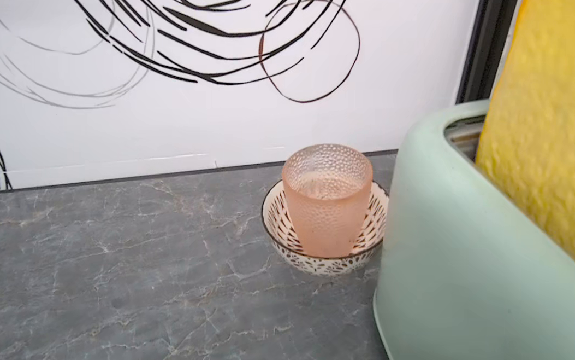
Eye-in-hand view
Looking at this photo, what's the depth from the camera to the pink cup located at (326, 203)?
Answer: 271 millimetres
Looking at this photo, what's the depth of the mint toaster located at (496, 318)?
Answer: 135 millimetres
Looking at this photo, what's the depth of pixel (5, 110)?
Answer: 453 millimetres
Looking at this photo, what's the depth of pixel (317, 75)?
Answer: 463 millimetres
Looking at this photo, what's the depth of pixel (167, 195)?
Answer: 443 millimetres
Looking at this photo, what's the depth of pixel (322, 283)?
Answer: 327 millimetres
